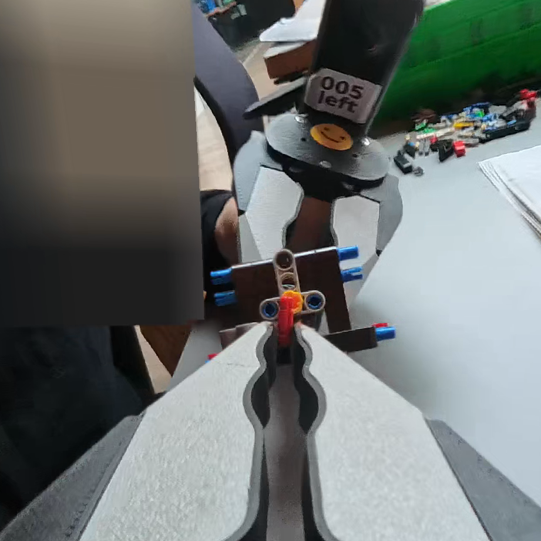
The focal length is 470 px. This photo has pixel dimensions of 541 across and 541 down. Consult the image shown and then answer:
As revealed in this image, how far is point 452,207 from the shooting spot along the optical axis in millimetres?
407

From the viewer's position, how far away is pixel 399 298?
326 mm

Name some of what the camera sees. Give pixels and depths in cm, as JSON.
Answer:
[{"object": "green bin", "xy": [516, 17], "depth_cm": 55.9}]

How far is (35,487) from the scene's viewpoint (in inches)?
9.51

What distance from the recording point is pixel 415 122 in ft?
1.93

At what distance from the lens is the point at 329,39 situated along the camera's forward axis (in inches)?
10.56

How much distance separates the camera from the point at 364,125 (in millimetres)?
311

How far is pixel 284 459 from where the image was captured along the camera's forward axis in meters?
0.24

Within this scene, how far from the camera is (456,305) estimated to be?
0.30m
